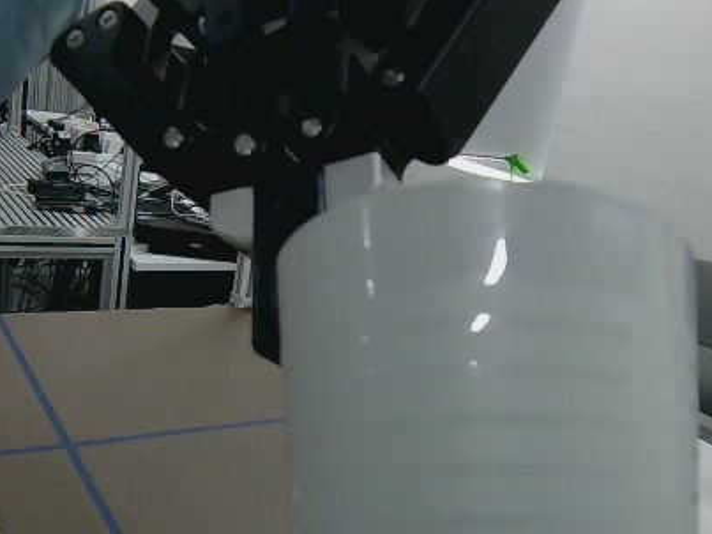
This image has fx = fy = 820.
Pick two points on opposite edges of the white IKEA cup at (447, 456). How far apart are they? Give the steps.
Actual size ≈ 6.1 cm
Edge pixels: (293, 457), (696, 455)
Size in pixels = √((696 - 293)² + (457 - 455)²) = 403 px
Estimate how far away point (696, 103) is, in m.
2.781
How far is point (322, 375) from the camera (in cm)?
12.2
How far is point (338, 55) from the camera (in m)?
0.178
